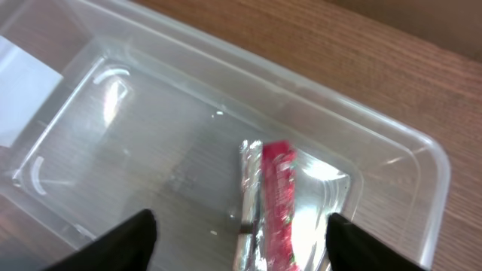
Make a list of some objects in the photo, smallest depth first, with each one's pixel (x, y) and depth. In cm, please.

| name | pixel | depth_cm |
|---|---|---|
| red snack packet | [279, 158] | 19.5 |
| clear plastic container | [154, 111] | 25.7 |

